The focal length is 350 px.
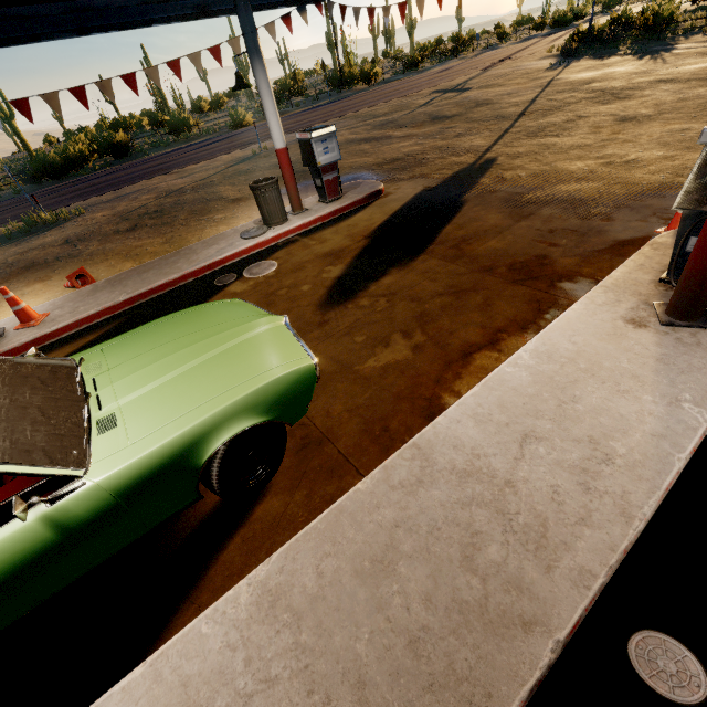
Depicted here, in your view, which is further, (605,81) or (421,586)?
(605,81)

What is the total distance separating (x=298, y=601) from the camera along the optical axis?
2211mm

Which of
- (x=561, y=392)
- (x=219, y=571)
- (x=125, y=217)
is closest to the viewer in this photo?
(x=219, y=571)

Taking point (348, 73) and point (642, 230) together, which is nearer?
point (642, 230)

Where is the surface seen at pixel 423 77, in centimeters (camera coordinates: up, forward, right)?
(2114, 2711, 538)

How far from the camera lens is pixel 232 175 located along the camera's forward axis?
1302 cm

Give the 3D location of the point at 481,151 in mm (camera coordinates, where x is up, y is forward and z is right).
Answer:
(5872, 10297, 3717)

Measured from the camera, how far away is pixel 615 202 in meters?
6.36

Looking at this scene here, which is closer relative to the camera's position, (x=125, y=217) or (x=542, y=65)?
(x=125, y=217)

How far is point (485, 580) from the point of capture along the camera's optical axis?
2.12 m

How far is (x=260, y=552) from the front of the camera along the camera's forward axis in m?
2.68

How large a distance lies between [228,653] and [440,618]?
1256 mm

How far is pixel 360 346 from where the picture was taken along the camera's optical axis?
4.42 m

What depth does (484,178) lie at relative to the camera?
8594 millimetres

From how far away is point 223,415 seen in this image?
2578 millimetres

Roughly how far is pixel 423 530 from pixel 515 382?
1621 millimetres

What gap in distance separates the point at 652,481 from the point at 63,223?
15.9 meters

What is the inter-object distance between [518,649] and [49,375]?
3.84m

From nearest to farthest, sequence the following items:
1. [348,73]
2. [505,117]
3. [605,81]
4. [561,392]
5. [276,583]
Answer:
[276,583]
[561,392]
[505,117]
[605,81]
[348,73]

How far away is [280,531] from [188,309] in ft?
8.30

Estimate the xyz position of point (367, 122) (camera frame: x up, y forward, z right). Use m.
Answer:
(10.74, 16.41, 0.64)

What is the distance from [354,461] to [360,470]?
11cm

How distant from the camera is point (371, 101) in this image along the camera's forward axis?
2147 centimetres
